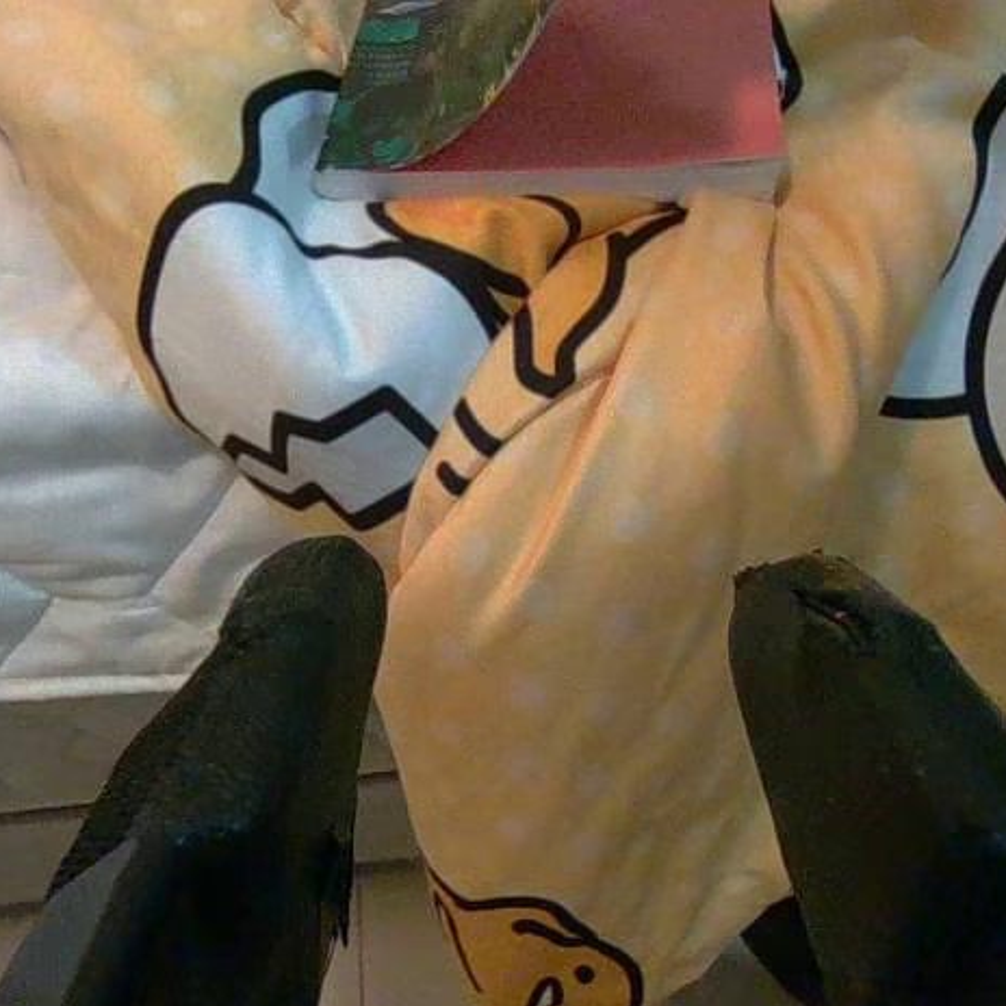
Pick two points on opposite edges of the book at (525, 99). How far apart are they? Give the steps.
Physical size: about 13.5 cm
Edges: (337, 99), (779, 99)
Size in the image = 779 - 337 = 442 px
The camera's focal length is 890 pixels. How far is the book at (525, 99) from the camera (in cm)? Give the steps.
Distance from the camera = focal length * physical size / size in the image = 890 * 13.5 / 442 = 27.2 cm
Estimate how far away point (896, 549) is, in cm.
27.7
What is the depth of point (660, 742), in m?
0.270
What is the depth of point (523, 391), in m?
0.227
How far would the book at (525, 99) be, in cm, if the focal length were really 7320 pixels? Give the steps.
Distance from the camera = focal length * physical size / size in the image = 7320 * 13.5 / 442 = 223.6 cm
